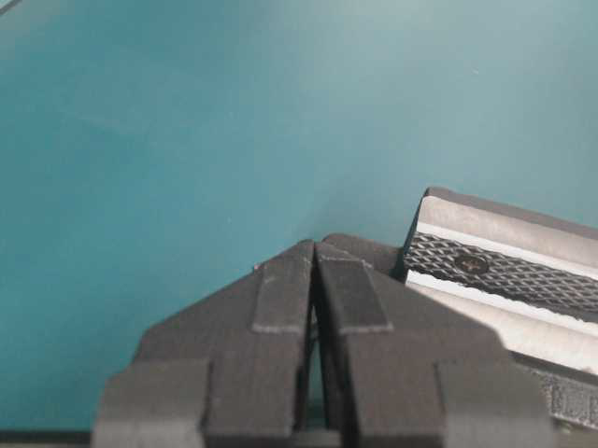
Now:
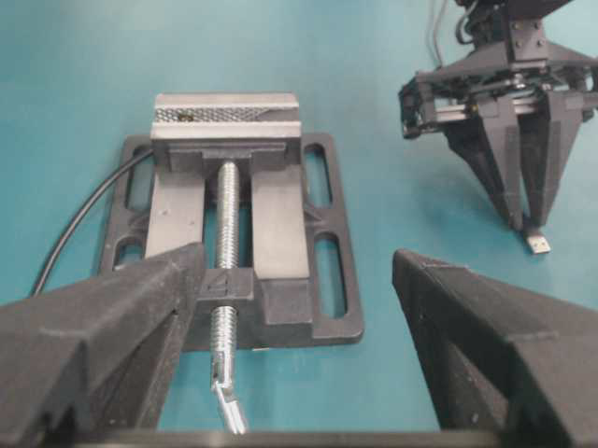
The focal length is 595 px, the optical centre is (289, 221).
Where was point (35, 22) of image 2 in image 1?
out of view
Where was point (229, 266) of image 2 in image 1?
out of view
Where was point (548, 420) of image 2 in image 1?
on the gripper
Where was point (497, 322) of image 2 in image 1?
on the gripper
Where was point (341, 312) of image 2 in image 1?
out of view
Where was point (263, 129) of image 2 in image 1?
out of view
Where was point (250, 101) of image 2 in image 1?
out of view
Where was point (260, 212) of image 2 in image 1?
out of view
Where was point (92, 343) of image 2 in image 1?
on the gripper
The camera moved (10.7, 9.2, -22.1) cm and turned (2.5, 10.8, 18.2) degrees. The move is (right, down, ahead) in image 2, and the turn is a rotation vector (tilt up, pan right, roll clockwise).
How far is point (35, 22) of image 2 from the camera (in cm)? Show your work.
In image 1: out of view, so can't triangulate
Depth by eye ~ 60.2 cm
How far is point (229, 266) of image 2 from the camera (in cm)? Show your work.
In image 1: out of view, so can't triangulate
Depth by eye ~ 33.3 cm
